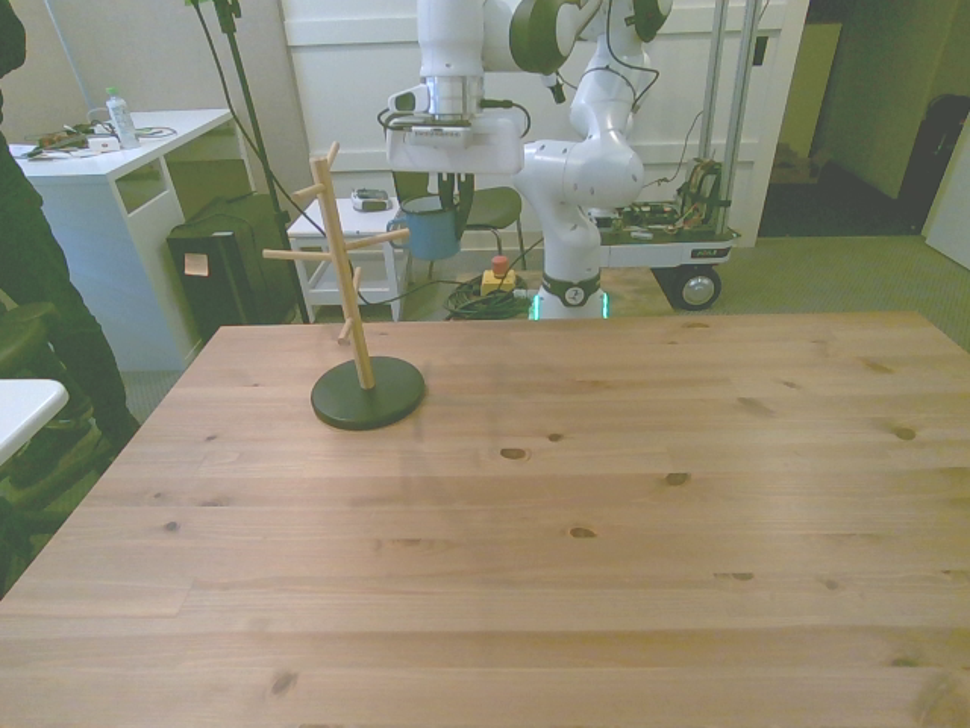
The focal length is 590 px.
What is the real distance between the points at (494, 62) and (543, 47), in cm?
8.0
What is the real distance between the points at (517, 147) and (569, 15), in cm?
17.9
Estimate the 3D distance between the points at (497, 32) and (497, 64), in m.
0.04
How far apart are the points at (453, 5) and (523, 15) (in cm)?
9.5
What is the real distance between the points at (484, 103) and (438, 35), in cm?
10.2
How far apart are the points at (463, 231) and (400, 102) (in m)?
0.20
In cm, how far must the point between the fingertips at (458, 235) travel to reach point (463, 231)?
1.5
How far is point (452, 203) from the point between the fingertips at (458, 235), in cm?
5.2
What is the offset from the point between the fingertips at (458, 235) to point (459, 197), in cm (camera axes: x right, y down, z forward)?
0.4, -4.7, -3.9
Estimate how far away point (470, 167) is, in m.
0.83
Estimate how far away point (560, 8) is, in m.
0.76
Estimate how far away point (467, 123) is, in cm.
80.0
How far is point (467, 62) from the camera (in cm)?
75.8
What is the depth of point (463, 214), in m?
0.87
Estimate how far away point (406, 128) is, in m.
0.83
